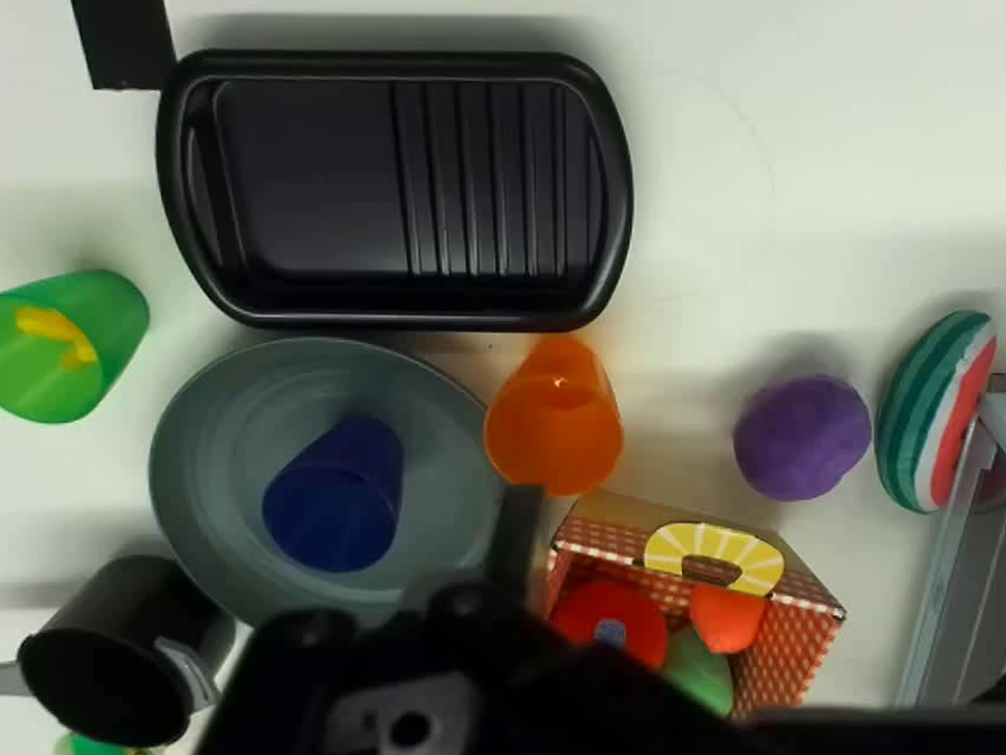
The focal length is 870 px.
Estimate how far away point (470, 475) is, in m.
0.586
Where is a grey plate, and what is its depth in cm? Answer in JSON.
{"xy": [266, 399], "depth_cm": 55.9}
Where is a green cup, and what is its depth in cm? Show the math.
Position in the image: (76, 340)
Endpoints: (37, 282), (81, 416)
Size in the image = sqrt((81 - 37)^2 + (416 - 282)^2) = 141 px
Actual size ≈ 7.8 cm
Distance from the camera = focal length * actual size / size in the image = 870 * 7.8 / 141 = 48.1 cm
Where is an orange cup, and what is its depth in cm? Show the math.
Position in the image: (551, 420)
Endpoints: (510, 482), (604, 373)
Size in the image = sqrt((604 - 510)^2 + (482 - 373)^2) = 144 px
Actual size ≈ 8.3 cm
Distance from the camera = focal length * actual size / size in the image = 870 * 8.3 / 144 = 50.1 cm
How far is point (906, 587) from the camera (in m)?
0.626
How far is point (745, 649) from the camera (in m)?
0.614
